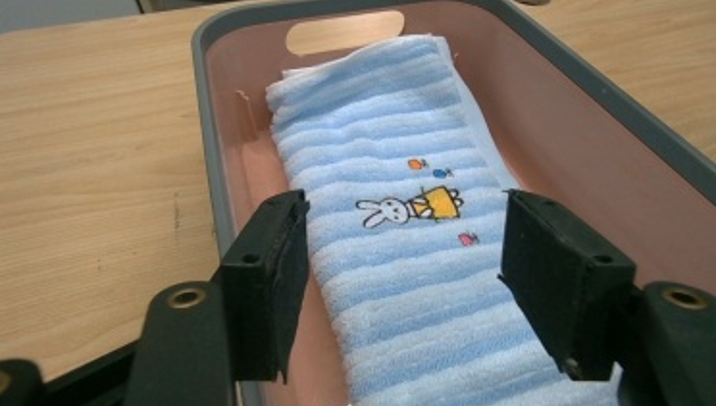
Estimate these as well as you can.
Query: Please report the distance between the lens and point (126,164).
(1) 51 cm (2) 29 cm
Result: (2) 29 cm
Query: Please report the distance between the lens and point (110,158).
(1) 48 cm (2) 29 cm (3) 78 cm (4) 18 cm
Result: (2) 29 cm
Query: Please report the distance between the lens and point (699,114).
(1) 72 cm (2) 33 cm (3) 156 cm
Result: (2) 33 cm
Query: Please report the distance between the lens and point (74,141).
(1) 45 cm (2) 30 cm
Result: (2) 30 cm
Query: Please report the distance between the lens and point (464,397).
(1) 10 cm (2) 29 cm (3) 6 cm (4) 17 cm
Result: (4) 17 cm
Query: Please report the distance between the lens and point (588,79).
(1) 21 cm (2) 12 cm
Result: (1) 21 cm
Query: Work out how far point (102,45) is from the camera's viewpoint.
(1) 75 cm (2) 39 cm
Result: (2) 39 cm
